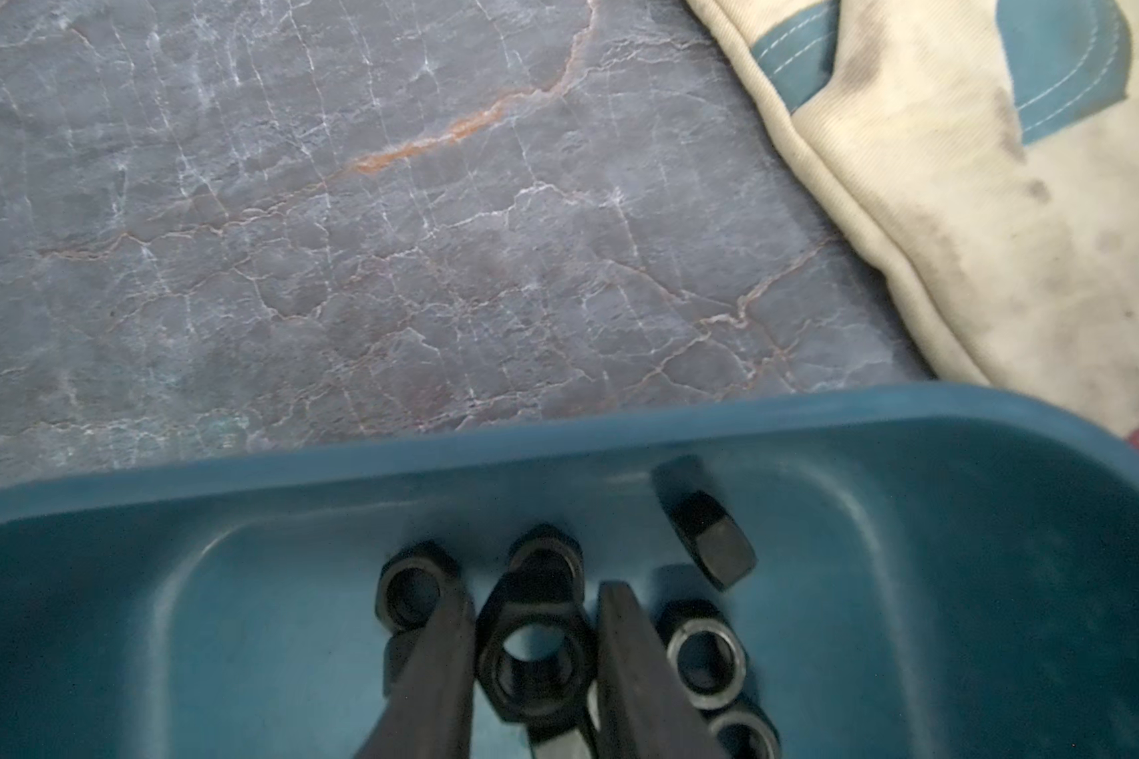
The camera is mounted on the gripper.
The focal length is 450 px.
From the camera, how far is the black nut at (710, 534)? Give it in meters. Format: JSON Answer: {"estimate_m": 0.11}
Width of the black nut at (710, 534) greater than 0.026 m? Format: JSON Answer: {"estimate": false}
